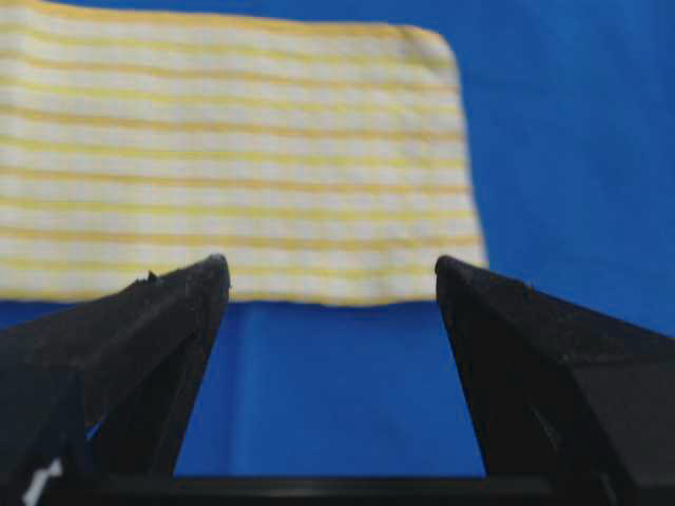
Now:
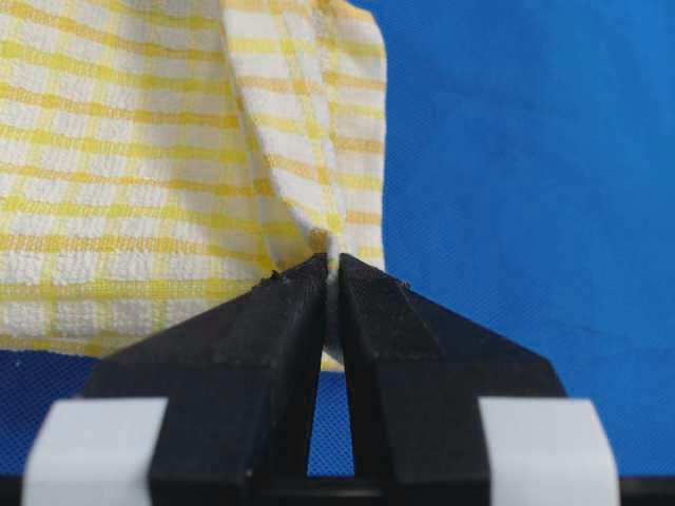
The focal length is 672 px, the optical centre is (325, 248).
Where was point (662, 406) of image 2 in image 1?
[665, 313]
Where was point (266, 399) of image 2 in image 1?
on the gripper
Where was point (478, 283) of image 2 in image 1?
[509, 228]
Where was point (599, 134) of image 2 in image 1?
[603, 102]
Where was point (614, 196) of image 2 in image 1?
[618, 151]
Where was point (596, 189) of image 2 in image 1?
[602, 147]
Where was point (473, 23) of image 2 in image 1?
[492, 24]
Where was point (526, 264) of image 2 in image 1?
[547, 210]
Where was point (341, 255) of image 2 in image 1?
moved
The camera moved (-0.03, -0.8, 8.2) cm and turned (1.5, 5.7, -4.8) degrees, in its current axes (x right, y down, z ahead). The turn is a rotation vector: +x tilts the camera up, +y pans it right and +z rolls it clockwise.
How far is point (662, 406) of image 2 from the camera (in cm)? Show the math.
Same point in image 1: (665, 313)
Lens distortion: small
Without the rotation = (665, 313) rotated by (-1.5, -5.7, 4.8) degrees = (579, 352)
Disparity in x = 579 − 662 = -83 px
Pixels from centre = 579 − 325 = 254 px
Depth = (focal length × move right − pixels from centre × move ahead) / disparity = (672 × (-0.03) − 254 × 8.2) / (-83) = (-20.16 − 2082.8) / (-83) = -2102.96 / (-83) = 25.3 cm
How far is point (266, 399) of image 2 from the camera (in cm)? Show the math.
Same point in image 1: it moves with the camera, so can't triangulate
Depth by eye ≈ 8.4 cm
